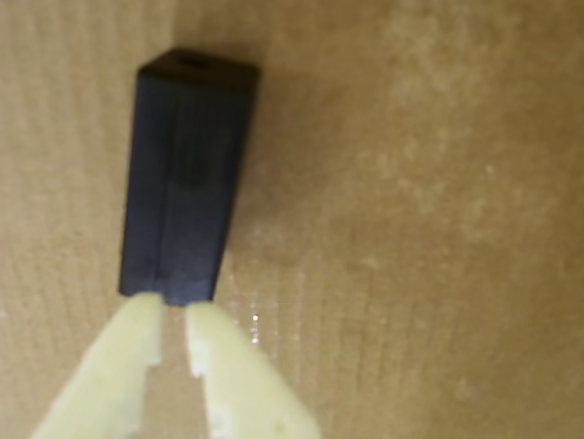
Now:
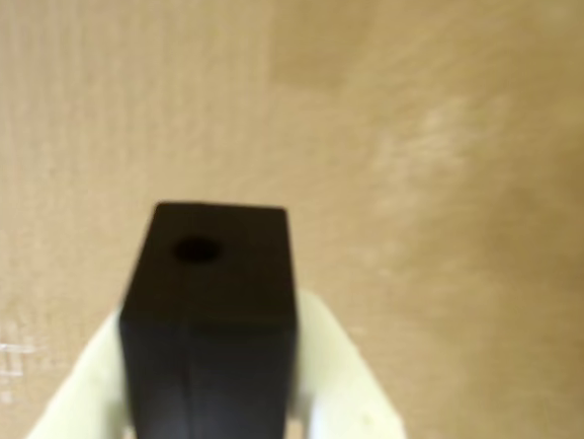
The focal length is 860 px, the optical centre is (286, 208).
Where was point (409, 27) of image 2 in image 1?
out of view
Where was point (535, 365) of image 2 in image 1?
out of view
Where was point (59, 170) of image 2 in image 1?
out of view
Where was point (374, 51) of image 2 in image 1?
out of view
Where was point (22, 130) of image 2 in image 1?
out of view
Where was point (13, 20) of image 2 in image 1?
out of view
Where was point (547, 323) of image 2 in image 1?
out of view
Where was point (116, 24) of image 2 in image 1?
out of view
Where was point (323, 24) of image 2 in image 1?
out of view
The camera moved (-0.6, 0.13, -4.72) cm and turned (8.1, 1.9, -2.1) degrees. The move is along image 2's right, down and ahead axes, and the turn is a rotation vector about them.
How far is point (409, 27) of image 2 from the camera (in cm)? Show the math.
Same point in image 1: out of view, so can't triangulate
Estimated depth ≈ 15.6 cm
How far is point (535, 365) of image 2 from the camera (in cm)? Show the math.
Same point in image 1: out of view, so can't triangulate
Estimated depth ≈ 17.9 cm
